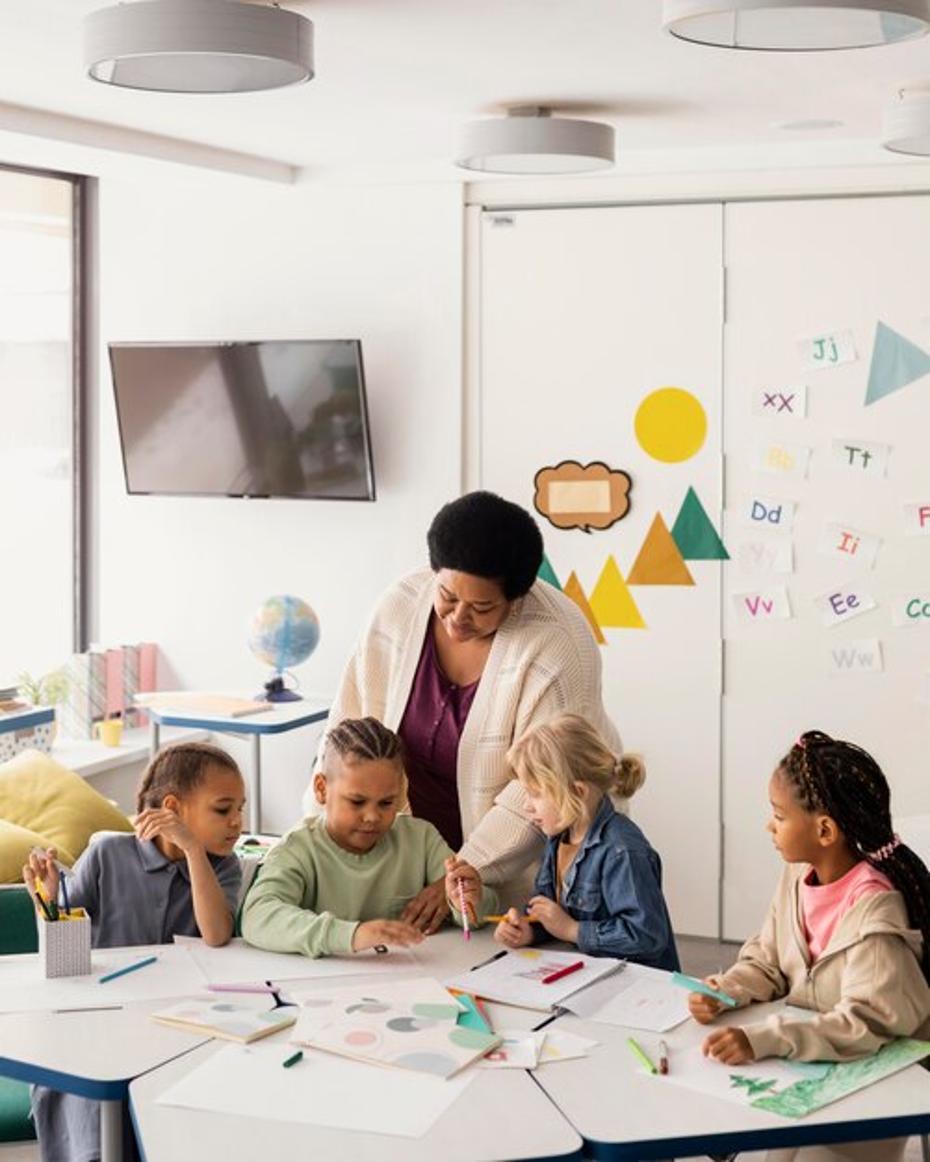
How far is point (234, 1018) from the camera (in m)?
2.41
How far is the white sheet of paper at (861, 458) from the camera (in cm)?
505.9
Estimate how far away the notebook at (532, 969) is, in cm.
262.7
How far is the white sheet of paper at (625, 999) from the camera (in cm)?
251.2
